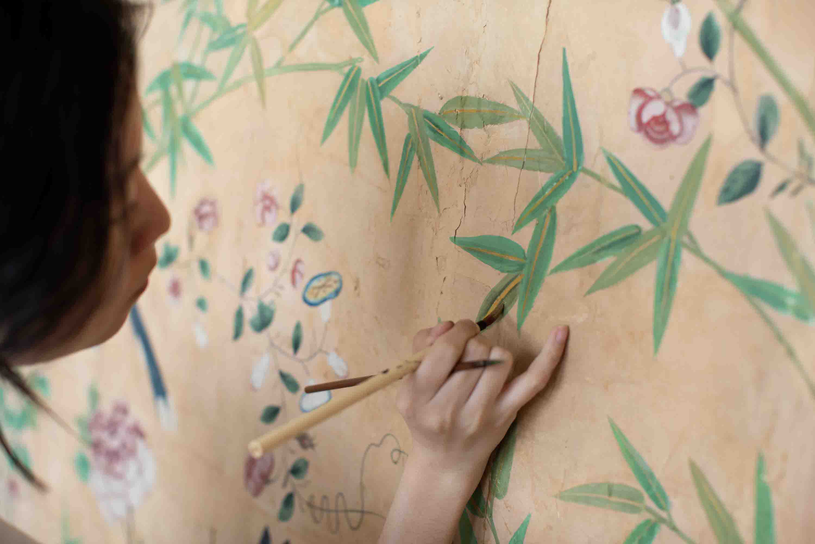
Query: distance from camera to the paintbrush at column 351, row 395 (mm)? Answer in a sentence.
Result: The depth is 533 mm.
